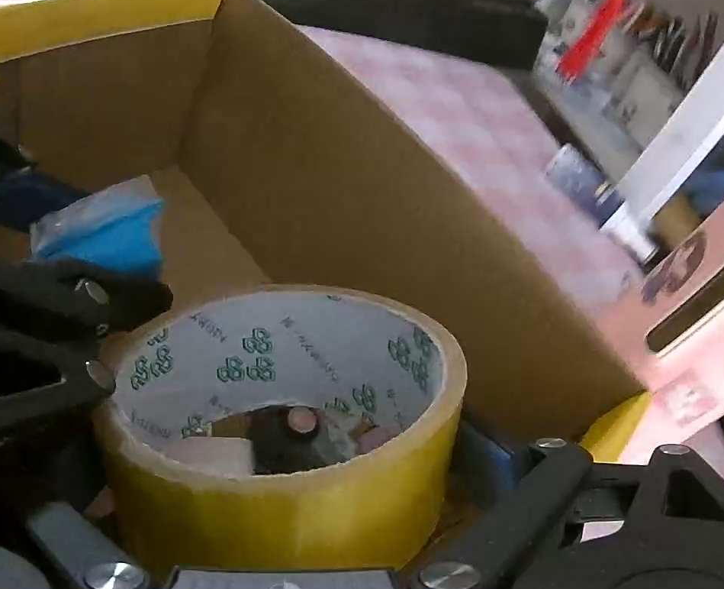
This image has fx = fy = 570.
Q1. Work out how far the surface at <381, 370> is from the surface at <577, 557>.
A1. Approximately 9.2 centimetres.

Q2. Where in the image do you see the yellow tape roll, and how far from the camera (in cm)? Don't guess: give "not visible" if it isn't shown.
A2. <287, 480>, 8.6 centimetres

